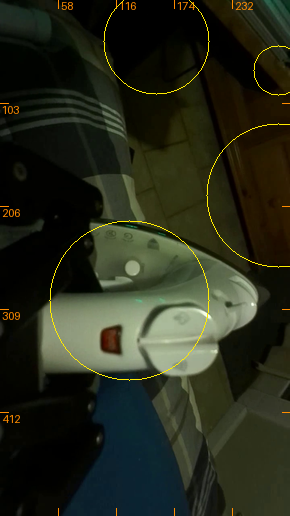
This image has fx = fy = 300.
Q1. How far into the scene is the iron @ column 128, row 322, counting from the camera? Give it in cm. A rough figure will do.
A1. 12 cm

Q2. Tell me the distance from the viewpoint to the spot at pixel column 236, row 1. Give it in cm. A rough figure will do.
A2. 46 cm

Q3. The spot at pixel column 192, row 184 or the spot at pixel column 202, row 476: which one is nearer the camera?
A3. the spot at pixel column 202, row 476

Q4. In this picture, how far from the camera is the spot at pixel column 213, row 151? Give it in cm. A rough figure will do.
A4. 158 cm

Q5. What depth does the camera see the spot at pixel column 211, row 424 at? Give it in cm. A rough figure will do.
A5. 156 cm

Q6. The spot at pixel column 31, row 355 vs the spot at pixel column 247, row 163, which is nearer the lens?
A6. the spot at pixel column 31, row 355

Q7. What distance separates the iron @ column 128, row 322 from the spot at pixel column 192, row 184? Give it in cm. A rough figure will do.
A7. 143 cm

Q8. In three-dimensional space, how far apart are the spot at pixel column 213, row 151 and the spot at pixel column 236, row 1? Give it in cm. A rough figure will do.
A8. 116 cm

